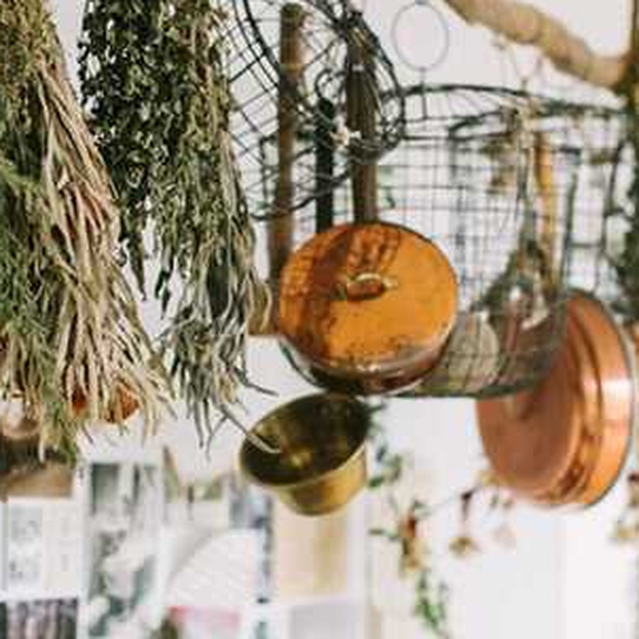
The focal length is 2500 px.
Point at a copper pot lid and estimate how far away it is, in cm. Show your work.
Position in the image: (568, 415)
Edge pixels: (530, 498), (612, 318)
Size in pixels = √((612 - 530)² + (498 - 318)²) = 198 px
Real size ≈ 23.0 cm
Depth = focal length × real size / size in pixels = 2500 × 23.0 / 198 = 290.4 cm
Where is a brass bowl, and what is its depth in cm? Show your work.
Position in the image: (312, 453)
Edge pixels: (259, 485), (369, 417)
Size in pixels = √((369 - 259)² + (485 - 417)²) = 129 px
Real size ≈ 14.1 cm
Depth = focal length × real size / size in pixels = 2500 × 14.1 / 129 = 273.3 cm
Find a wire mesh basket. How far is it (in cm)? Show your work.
Position in the image: (491, 221)
Edge pixels: (424, 89), (555, 348)
Size in pixels = √((555 - 424)² + (348 - 89)²) = 290 px
Real size ≈ 32.8 cm
Depth = focal length × real size / size in pixels = 2500 × 32.8 / 290 = 282.8 cm
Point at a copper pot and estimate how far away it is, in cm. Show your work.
Position in the image: (367, 282)
Edge pixels: (358, 45), (371, 392)
Size in pixels = √((371 - 358)² + (392 - 45)²) = 347 px
Real size ≈ 34.9 cm
Depth = focal length × real size / size in pixels = 2500 × 34.9 / 347 = 251.4 cm
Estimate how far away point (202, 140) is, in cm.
221.9
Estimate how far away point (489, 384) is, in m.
2.70
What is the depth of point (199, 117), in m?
2.22
